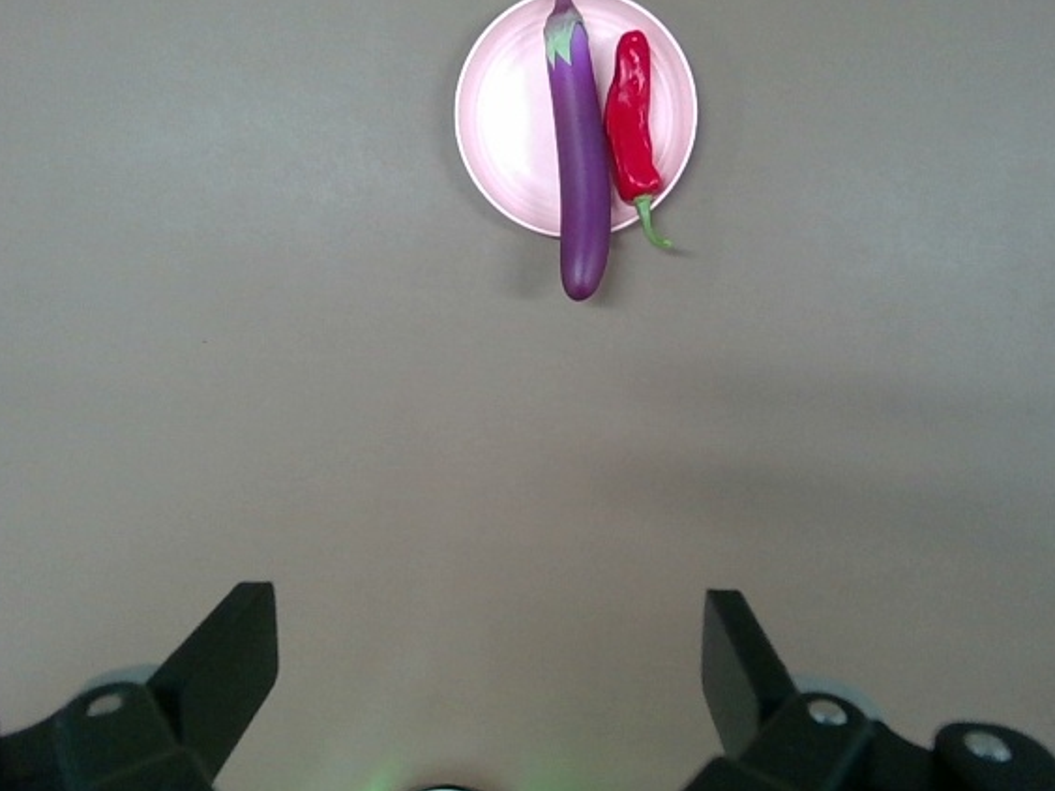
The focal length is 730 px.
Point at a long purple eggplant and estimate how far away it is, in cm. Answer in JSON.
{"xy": [581, 150], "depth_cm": 56.6}
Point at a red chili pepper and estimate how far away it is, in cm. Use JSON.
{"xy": [628, 104], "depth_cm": 57.1}
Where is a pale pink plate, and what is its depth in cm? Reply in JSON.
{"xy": [503, 100], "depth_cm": 61.0}
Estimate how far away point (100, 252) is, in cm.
63.9
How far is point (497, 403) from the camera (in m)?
0.653
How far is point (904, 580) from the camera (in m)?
0.670
